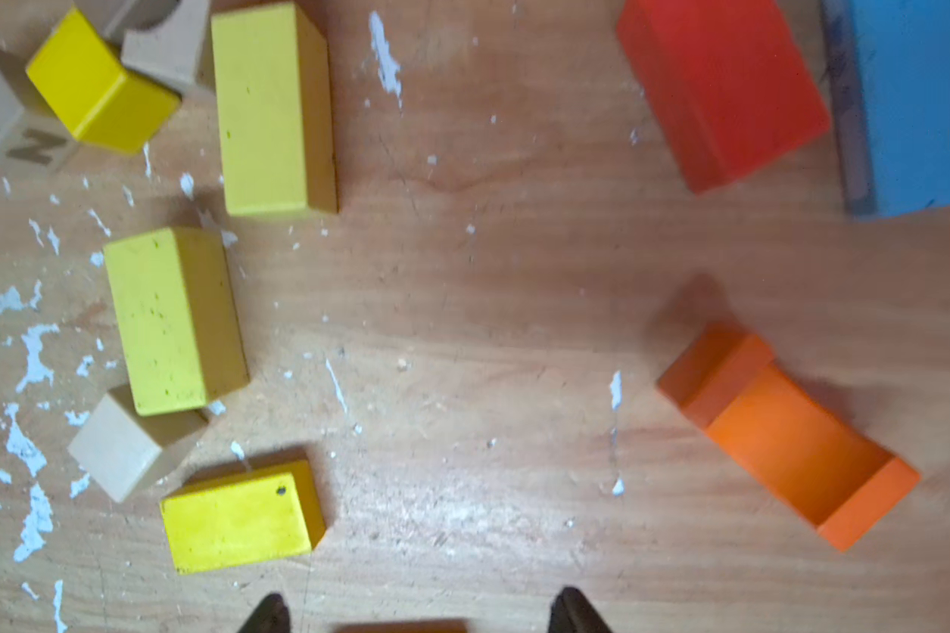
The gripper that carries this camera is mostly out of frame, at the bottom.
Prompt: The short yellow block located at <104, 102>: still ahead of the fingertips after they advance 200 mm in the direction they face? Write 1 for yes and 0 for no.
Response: 0

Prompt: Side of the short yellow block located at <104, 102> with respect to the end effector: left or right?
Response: Left!

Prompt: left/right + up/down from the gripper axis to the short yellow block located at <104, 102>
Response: Left by 113 mm / up by 75 mm

